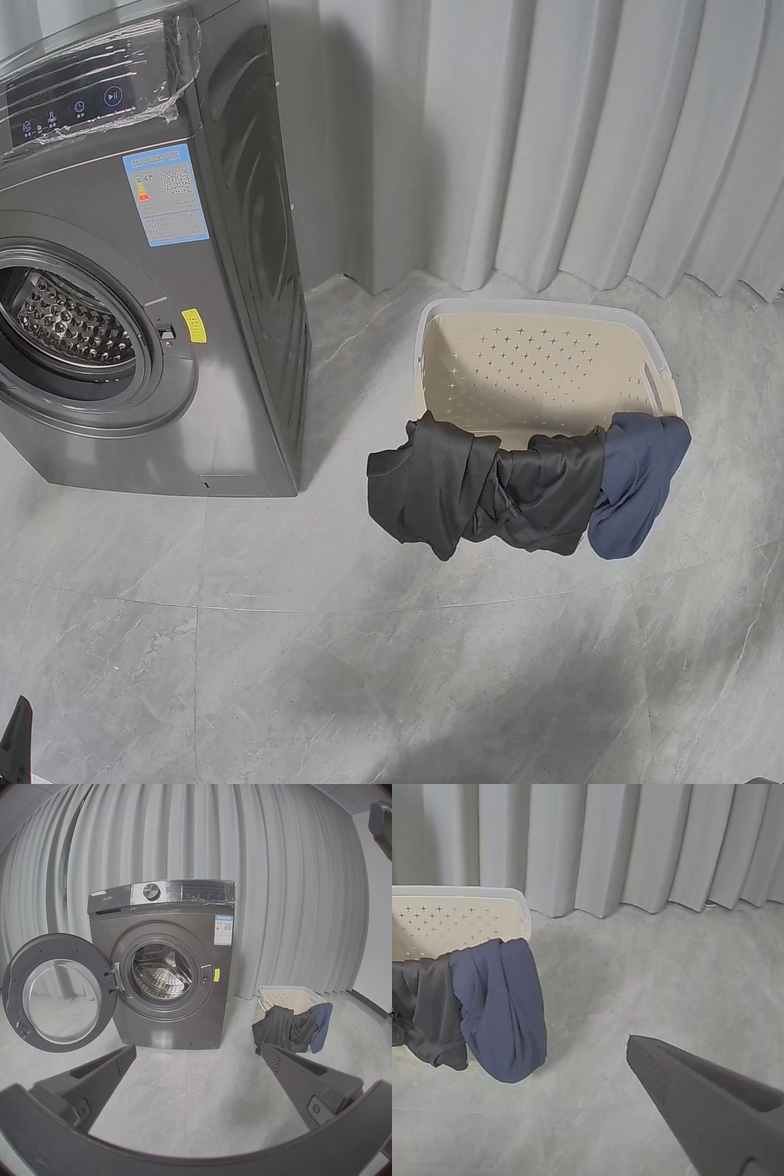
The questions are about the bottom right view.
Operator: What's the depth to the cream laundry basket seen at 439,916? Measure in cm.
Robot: roughly 67.9 cm
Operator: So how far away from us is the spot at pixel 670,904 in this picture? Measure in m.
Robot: roughly 1.510 m
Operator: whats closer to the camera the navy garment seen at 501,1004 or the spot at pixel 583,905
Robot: the navy garment seen at 501,1004
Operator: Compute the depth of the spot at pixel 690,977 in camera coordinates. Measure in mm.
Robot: roughly 1105 mm
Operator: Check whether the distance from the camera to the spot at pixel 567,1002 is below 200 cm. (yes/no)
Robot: yes
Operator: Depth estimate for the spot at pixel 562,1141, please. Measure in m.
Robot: roughly 0.637 m
